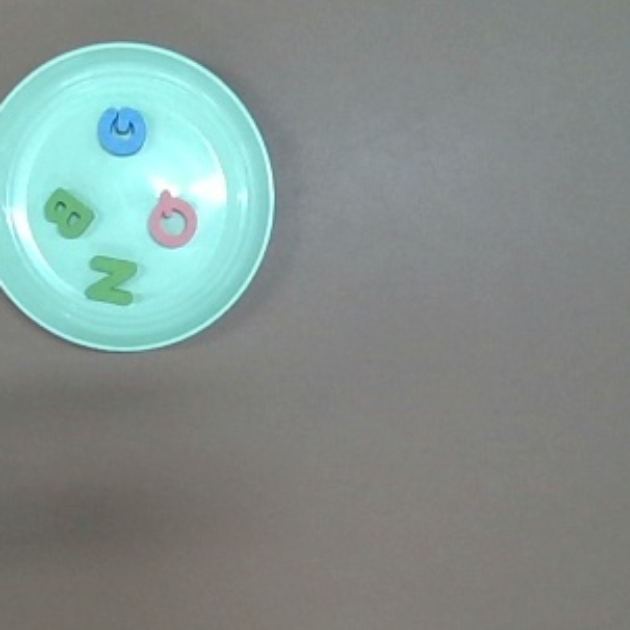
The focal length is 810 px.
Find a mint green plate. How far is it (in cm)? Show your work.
Pixel: (121, 250)
Edge pixels: (123, 44), (123, 350)
Span in the image = 350 − 44 = 306 px
Real span ≈ 19.8 cm
Depth = focal length × real span / span in the image = 810 × 19.8 / 306 = 52.4 cm
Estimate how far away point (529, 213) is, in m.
0.545
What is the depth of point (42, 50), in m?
0.536
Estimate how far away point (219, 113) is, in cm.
52.8
